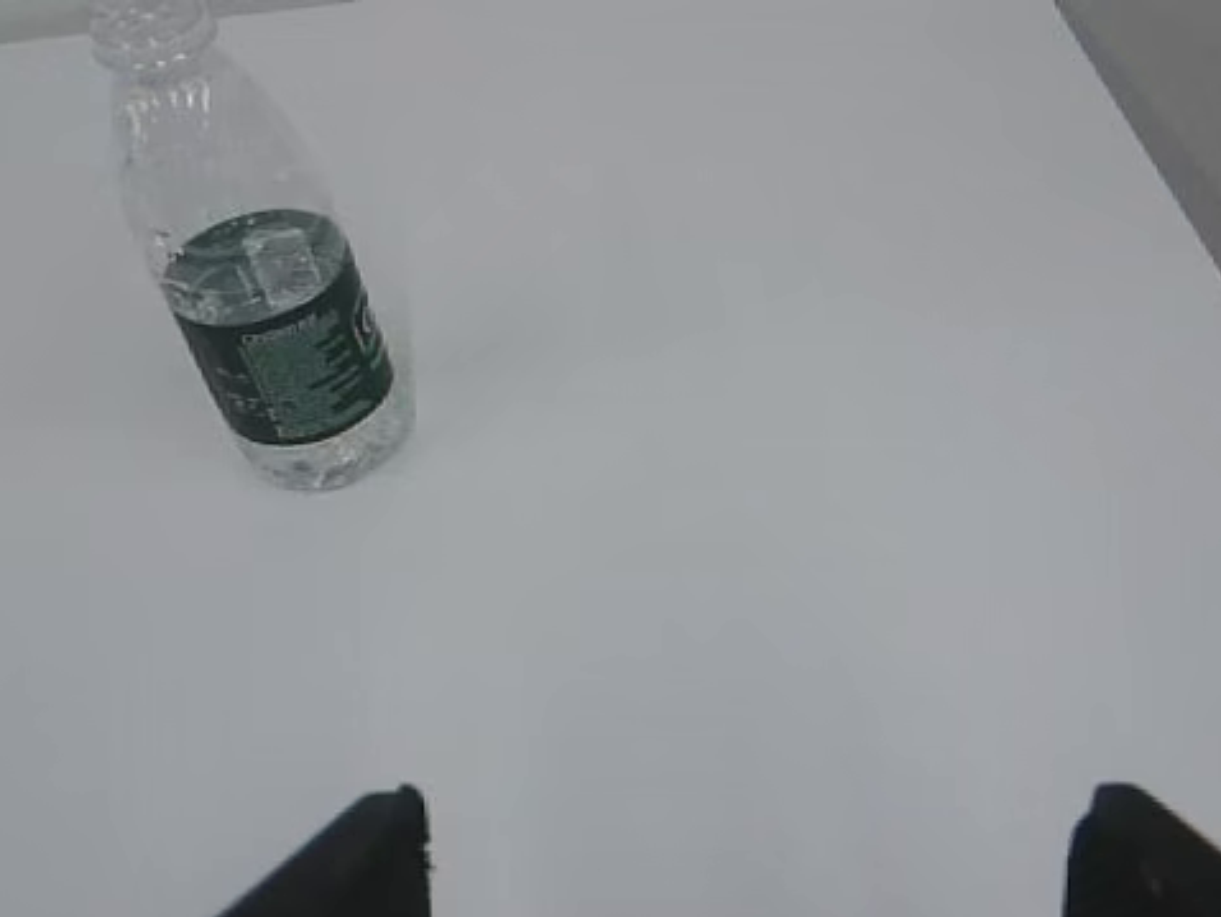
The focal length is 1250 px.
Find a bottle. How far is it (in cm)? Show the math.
Position in the image: (228, 215)
Opposite edges: (153, 275), (325, 191)
Apparent size = sqrt((325 - 153)^2 + (275 - 191)^2) = 191 px
True size ≈ 5.6 cm
Depth = focal length * true size / apparent size = 1250 * 5.6 / 191 = 36.6 cm
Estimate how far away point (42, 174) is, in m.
0.561
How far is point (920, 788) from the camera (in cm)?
36.2
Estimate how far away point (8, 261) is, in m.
0.526
